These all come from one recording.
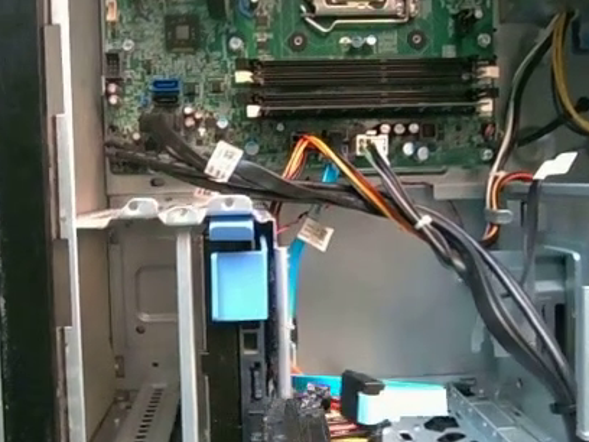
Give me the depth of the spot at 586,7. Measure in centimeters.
That's 34.5 cm.
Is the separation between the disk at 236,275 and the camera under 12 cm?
No.
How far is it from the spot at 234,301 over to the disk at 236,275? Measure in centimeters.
1.0 cm
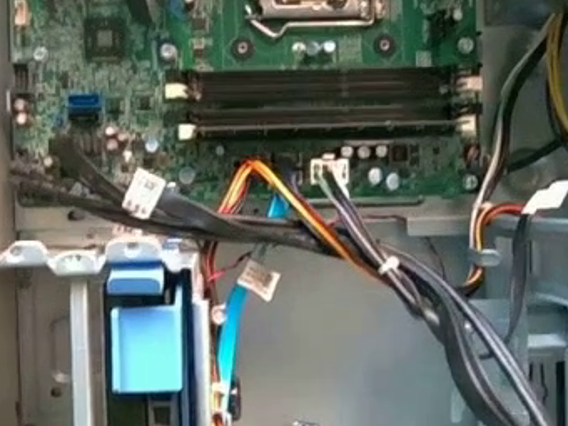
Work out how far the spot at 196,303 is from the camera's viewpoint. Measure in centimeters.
It's 21.5 cm away.
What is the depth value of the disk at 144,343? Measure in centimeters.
It's roughly 20.2 cm from the lens.
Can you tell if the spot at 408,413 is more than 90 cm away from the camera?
No.
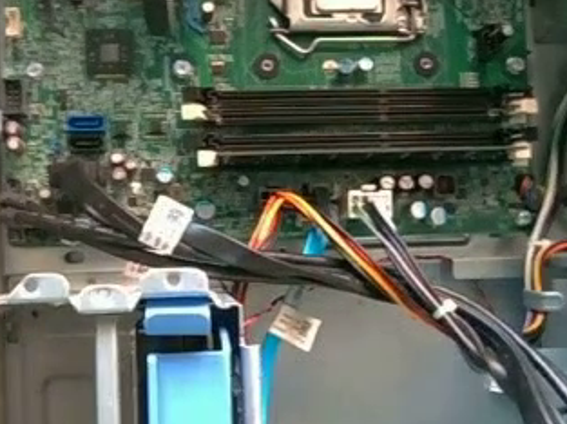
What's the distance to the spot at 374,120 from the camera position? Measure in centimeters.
32.9 cm, roughly.
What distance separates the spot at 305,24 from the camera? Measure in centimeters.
33.1 cm.
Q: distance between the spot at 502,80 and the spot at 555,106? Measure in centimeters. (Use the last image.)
Estimated: 3.3 cm.
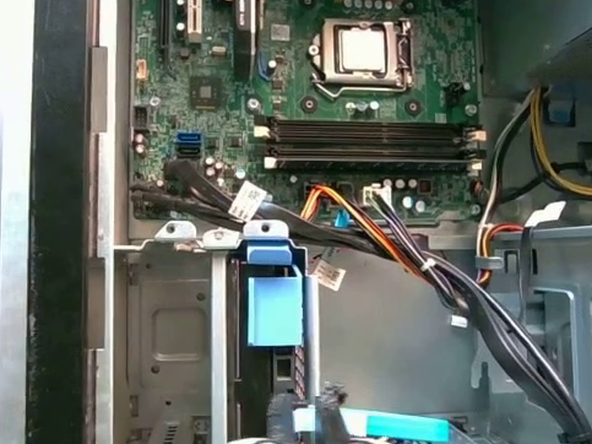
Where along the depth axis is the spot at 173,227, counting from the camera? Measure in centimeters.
Roughly 18.5 cm.
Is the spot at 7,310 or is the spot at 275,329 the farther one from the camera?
My answer is the spot at 7,310.
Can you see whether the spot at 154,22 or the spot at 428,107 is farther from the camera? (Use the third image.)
The spot at 428,107 lies farther out.
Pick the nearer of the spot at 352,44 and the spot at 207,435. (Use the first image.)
The spot at 207,435, it seems.
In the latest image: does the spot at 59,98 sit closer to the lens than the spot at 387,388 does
Yes.
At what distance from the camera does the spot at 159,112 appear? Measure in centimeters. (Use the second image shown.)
About 33.8 cm from the camera.
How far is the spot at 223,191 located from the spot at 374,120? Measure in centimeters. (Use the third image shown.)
Close to 7.5 cm.
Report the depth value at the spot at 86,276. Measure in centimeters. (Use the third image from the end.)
I'd estimate 20.3 cm.
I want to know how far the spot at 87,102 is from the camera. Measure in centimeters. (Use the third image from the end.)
I'd estimate 32.7 cm.
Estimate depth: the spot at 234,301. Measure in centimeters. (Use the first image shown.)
Depth: 21.7 cm.
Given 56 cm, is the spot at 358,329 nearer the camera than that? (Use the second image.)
Yes.
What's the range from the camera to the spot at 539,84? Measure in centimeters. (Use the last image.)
34.2 cm or so.
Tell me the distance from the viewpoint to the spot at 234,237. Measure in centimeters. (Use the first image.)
Roughly 21.2 cm.
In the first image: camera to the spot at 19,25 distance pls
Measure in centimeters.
I'd say 18.6 cm.
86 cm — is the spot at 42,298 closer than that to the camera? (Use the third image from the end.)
Yes.
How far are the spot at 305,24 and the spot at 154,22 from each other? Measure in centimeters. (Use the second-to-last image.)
Roughly 7.7 cm in a straight line.
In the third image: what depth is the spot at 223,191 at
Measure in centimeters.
Estimated at 32.4 cm.
